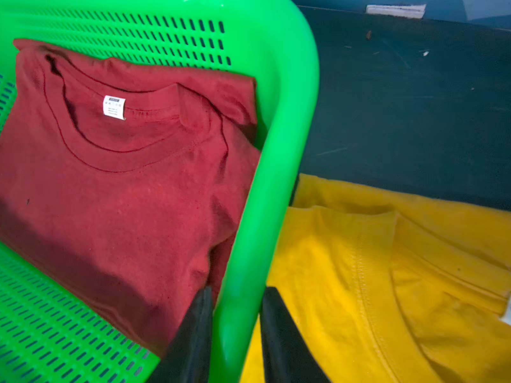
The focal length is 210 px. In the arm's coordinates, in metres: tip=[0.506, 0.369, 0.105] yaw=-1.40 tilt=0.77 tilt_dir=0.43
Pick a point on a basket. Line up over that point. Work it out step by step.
Basket: at (9, 329)
Where the gripper would land: (228, 308)
Offset right in the picture ≈ -0.152 m
Offset up in the picture ≈ -0.026 m
Picture right, in the arm's axes = (cos(yaw), sin(yaw)) = (cos(-1.40), sin(-1.40)) = (0.170, -0.985)
Picture up, in the arm's axes = (-sin(yaw), cos(yaw)) = (0.985, 0.170)
Move = offset right × picture right + offset up × picture up = -0.152 × (0.170, -0.985) + (-0.026) × (0.985, 0.170) = (-0.051, 0.145) m
Goal = tip + move = (0.506, 0.369) + (-0.051, 0.145) = (0.455, 0.514) m
Length of the move = √((-0.051)² + 0.145²) = 0.154 m
Lined up to begin with (within 0.02 m)? 0.154 ≥ 0.02, so no
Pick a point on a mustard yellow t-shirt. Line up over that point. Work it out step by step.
Mustard yellow t-shirt: at (396, 273)
Where the gripper would land: (228, 308)
Offset right in the picture ≈ 0.097 m
Offset up in the picture ≈ 0.010 m
Picture right, in the arm's axes = (cos(yaw), sin(yaw)) = (cos(-1.40), sin(-1.40)) = (0.170, -0.985)
Picture up, in the arm's axes = (-sin(yaw), cos(yaw)) = (0.985, 0.170)
Move = offset right × picture right + offset up × picture up = 0.097 × (0.170, -0.985) + 0.010 × (0.985, 0.170) = (0.026, -0.094) m
Goal = tip + move = (0.506, 0.369) + (0.026, -0.094) = (0.532, 0.275) m
Length of the move = √(0.026² + (-0.094)²) = 0.098 m
Lined up to begin with (within 0.02 m)? 0.098 ≥ 0.02, so no
